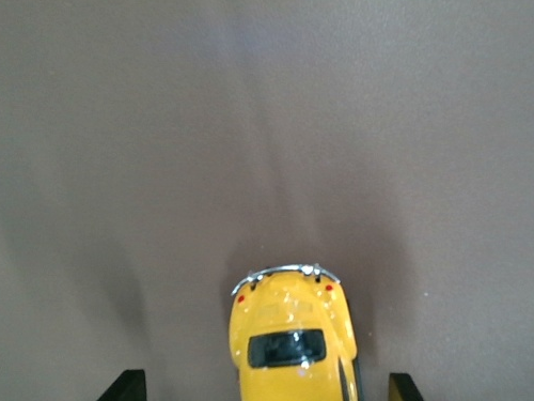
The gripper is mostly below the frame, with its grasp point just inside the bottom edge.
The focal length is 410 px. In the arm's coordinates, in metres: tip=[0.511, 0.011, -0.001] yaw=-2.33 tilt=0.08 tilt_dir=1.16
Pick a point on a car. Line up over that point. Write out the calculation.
Car: at (296, 390)
Where the gripper would land: (271, 382)
Error right in the picture ≈ 0.012 m
Error up in the picture ≈ 0.010 m
Picture right, in the arm's axes = (cos(yaw), sin(yaw)) = (cos(-2.33), sin(-2.33)) = (-0.688, -0.725)
Picture up, in the arm's axes = (-sin(yaw), cos(yaw)) = (0.725, -0.688)
Move = error right * picture right + error up * picture up = 0.012 * (-0.688, -0.725) + 0.010 * (0.725, -0.688) = (-0.001, -0.016) m
New position = tip + move = (0.511, 0.011) + (-0.001, -0.016) = (0.510, -0.005) m
Distance to move = sqrt((-0.001)^2 + (-0.016)^2) = 0.016 m
Lined up already (within 0.02 m)? 0.016 < 0.02, so yes
